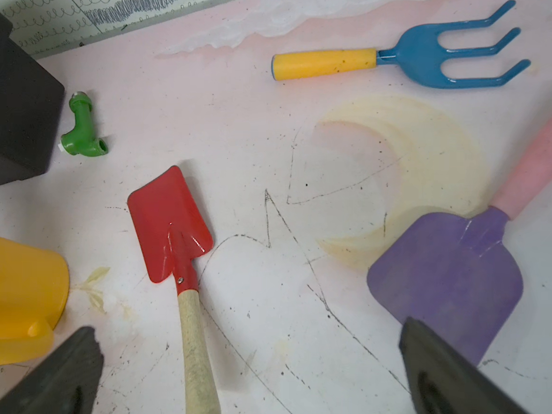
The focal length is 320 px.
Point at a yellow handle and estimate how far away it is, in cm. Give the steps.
Location: (293, 65)
Edge pixels: (271, 68), (376, 57)
Size in the image = √((376 − 271)² + (68 − 57)²) = 106 px
Physical size ≈ 10.0 cm
Depth = focal length × physical size ÷ size in the image = 320 × 10.0 ÷ 106 = 30.2 cm
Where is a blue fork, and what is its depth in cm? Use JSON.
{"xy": [420, 55], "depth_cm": 29.5}
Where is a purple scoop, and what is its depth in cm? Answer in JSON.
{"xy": [446, 278], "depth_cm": 21.8}
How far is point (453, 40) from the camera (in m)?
0.30
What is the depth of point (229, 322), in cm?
26.0
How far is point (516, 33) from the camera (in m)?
0.26
